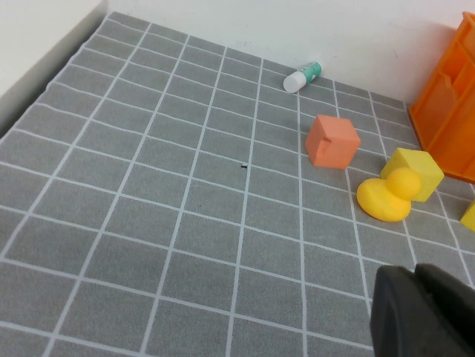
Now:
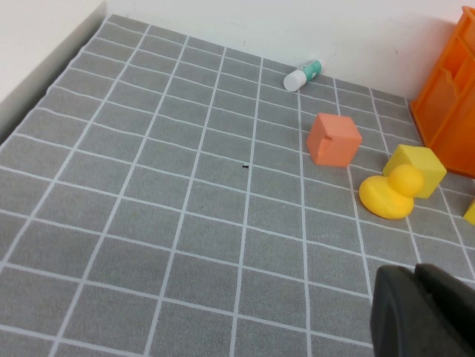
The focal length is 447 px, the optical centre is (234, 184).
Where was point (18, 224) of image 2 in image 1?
[15, 219]
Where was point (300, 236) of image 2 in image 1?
[298, 237]
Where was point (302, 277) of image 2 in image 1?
[299, 278]
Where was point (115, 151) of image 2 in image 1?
[114, 148]
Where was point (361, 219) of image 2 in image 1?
[358, 221]
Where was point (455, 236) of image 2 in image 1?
[451, 240]
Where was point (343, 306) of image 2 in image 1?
[339, 307]
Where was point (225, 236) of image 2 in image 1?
[223, 235]
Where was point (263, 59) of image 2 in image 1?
[263, 60]
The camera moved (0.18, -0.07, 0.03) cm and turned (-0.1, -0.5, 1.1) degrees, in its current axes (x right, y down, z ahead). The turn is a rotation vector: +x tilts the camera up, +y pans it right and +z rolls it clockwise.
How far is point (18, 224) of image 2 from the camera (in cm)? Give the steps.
Same point in image 1: (15, 219)
Lens distortion: small
Without the rotation = (15, 219) rotated by (0.1, 0.5, -1.1) degrees = (21, 222)
Shift in x = 21 − 18 = 3 px, too small to triangulate
Depth by eye ≈ 31.1 cm
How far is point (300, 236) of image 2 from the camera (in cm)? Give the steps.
Same point in image 1: (298, 237)
Lens distortion: small
Without the rotation = (298, 237) rotated by (0.1, 0.5, -1.1) degrees = (303, 235)
Shift in x = 303 − 300 = 3 px, too small to triangulate
Depth by eye ≈ 36.7 cm
